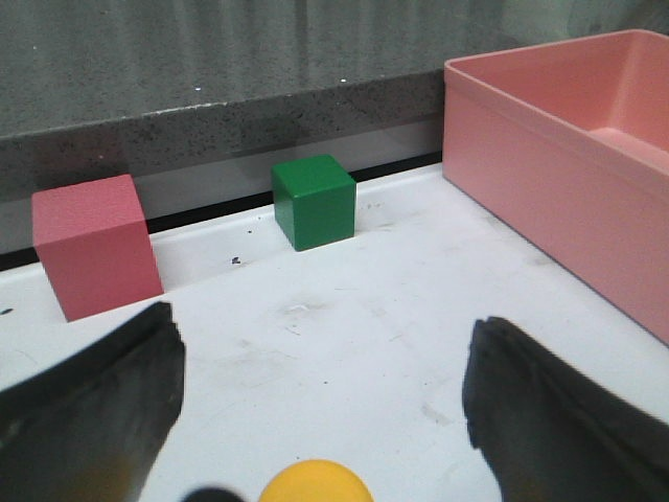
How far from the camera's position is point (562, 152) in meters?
0.324

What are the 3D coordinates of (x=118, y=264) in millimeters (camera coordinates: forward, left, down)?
(312, 131, 22)

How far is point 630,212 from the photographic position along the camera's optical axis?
0.958ft

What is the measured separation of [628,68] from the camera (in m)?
0.507

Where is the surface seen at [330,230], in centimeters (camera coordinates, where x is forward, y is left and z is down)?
(37.8, 0.3, 0.2)

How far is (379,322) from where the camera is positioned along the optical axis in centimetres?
31.9

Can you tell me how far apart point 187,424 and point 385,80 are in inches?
11.40

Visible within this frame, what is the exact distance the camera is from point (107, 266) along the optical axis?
30.9 centimetres

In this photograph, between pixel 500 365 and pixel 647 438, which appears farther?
pixel 500 365

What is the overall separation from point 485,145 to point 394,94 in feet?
0.285

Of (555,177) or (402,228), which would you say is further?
(402,228)

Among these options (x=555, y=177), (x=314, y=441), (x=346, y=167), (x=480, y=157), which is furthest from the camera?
(x=346, y=167)

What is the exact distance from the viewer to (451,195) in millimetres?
438

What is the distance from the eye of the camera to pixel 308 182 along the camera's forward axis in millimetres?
365

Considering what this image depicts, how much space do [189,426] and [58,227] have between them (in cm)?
13.7

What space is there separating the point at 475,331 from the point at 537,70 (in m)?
0.412

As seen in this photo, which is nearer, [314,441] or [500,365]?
[500,365]

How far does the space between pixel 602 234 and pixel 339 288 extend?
16.7 cm

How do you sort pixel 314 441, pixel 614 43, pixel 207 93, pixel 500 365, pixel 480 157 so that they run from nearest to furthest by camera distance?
1. pixel 500 365
2. pixel 314 441
3. pixel 207 93
4. pixel 480 157
5. pixel 614 43

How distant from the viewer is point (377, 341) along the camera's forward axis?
307 millimetres

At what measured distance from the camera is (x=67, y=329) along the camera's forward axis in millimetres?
314

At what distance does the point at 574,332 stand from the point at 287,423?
0.586 ft

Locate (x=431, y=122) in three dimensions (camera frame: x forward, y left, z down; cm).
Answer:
(45.4, -8.5, -9.3)
